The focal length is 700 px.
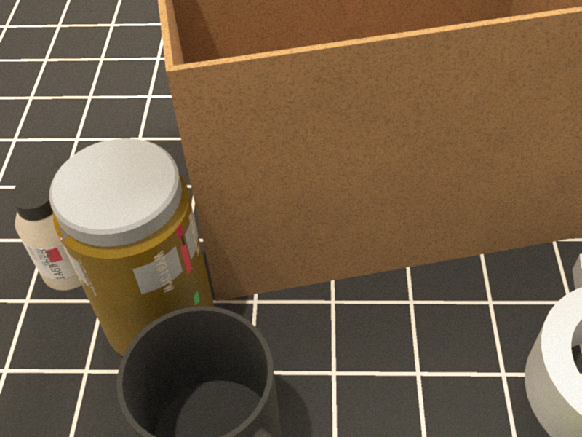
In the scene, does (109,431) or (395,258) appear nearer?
(109,431)

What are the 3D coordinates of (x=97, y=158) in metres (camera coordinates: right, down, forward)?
(-0.116, -0.036, 0.421)

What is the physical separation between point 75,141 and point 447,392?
0.40 meters

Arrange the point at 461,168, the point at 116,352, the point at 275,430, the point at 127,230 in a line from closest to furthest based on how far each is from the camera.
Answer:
the point at 127,230 → the point at 275,430 → the point at 461,168 → the point at 116,352

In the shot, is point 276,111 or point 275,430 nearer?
point 276,111

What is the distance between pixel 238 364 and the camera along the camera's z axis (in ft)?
1.52

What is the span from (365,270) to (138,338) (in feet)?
0.66

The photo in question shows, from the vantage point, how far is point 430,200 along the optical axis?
489 millimetres

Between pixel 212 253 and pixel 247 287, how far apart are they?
5.3cm

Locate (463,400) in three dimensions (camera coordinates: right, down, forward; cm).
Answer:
(11.7, 12.4, 47.7)

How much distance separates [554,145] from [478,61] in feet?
0.35

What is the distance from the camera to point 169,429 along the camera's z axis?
46.8 cm

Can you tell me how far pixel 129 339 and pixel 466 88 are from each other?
271 mm

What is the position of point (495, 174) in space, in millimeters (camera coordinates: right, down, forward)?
(140, -30, 480)

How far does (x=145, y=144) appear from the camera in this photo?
42.7cm

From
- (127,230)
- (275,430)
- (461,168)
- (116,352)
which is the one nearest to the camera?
(127,230)

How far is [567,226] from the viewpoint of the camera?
546mm

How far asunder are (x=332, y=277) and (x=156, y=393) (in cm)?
16.1

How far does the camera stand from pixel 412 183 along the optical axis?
0.47 meters

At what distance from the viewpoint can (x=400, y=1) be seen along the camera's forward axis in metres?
0.59

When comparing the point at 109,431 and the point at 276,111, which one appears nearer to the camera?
the point at 276,111

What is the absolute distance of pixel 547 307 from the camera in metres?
0.52

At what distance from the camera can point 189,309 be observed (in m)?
0.42
